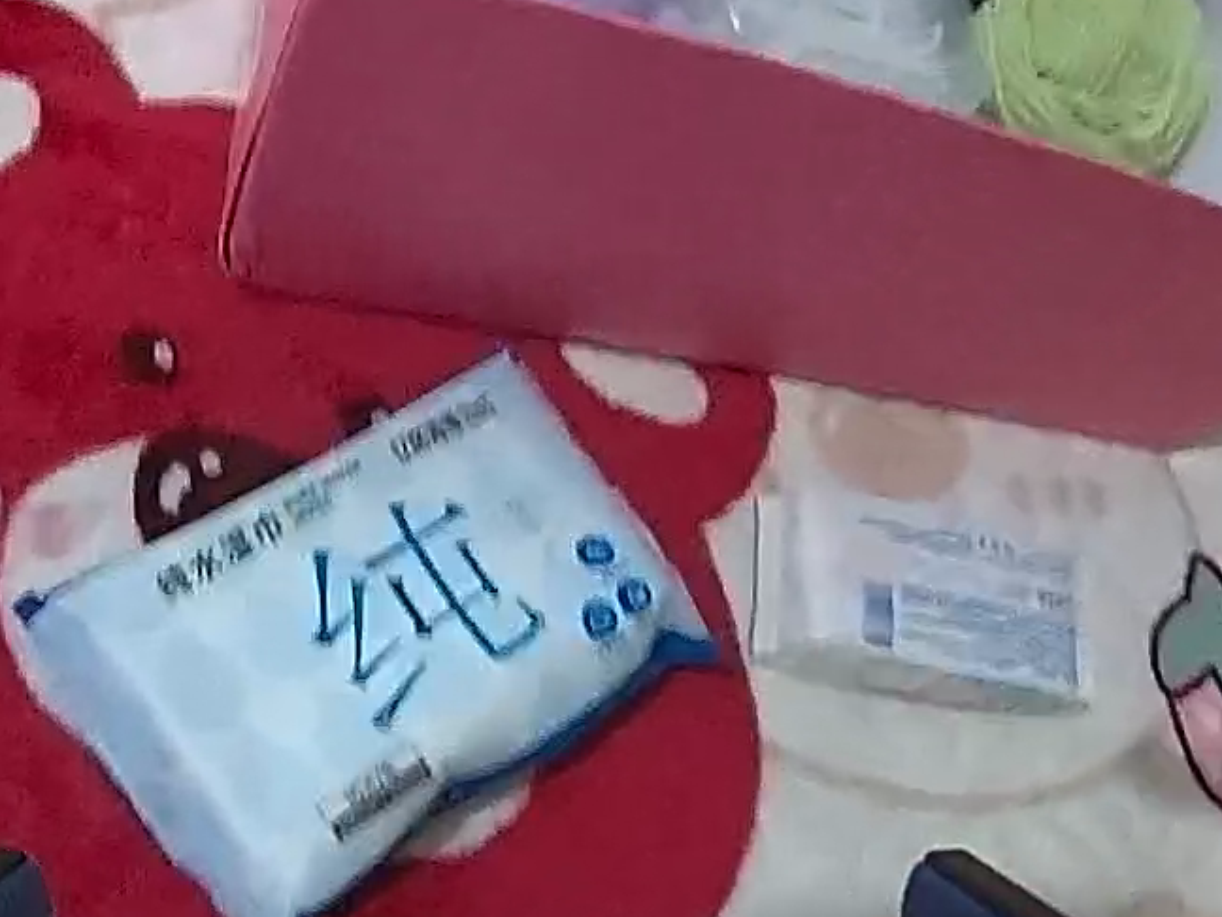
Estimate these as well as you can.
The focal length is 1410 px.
Depth reading at the blue-and-white wipes pack? No need to be exact. Spell it out.
twenty-seven centimetres
How far does the camera sit from the small white packet located at column 874, row 593? No need to be exact. Spell it out.
thirty-one centimetres
For a two-finger grasp, how wide is the blue-and-white wipes pack? No need to be exact. Spell it out.
seven centimetres
What's the span of the blue-and-white wipes pack along its longest direction? No need to be exact. Spell it out.
twelve centimetres
I need the actual distance from the blue-and-white wipes pack located at column 423, row 610 to the pink box located at column 464, row 151, not the on-screen one. No need to be exact. Spell it out.
nine centimetres
The pink box — depth? No need to be exact. Spell it out.
twenty-six centimetres
